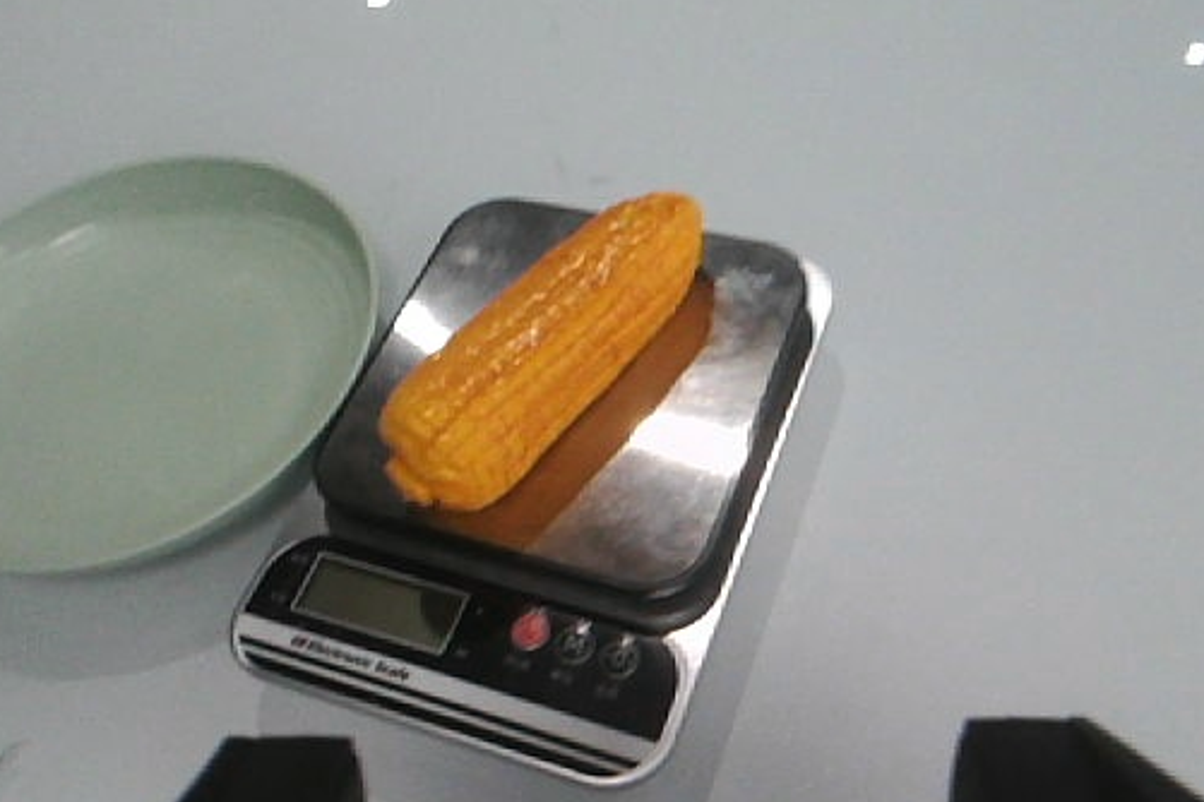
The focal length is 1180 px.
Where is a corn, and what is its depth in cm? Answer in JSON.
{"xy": [489, 399], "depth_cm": 33.8}
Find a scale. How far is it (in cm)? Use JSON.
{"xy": [532, 627], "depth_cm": 35.4}
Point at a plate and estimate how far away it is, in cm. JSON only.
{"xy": [116, 373], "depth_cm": 45.7}
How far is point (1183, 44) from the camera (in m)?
0.485
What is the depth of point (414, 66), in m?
0.546
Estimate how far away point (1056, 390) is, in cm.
40.3
